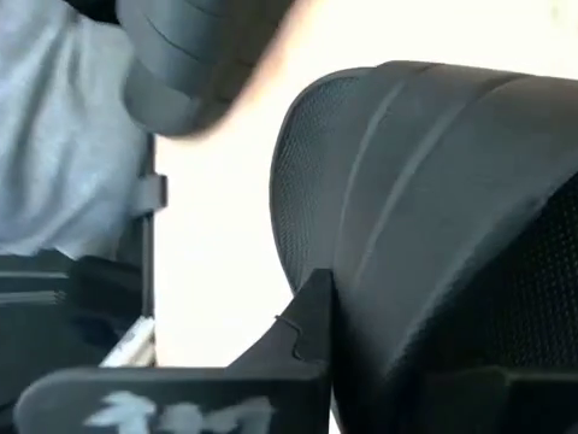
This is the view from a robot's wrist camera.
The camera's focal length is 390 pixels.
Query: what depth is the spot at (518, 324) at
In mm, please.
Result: 99 millimeters
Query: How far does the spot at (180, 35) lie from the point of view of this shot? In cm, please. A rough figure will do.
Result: 20 centimeters
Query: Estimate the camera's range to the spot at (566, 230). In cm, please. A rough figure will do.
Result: 10 centimeters
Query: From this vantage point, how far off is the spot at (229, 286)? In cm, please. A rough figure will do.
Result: 23 centimeters
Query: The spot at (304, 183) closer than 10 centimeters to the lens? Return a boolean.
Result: false
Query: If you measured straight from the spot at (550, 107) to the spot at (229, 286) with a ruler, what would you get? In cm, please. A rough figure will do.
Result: 19 centimeters
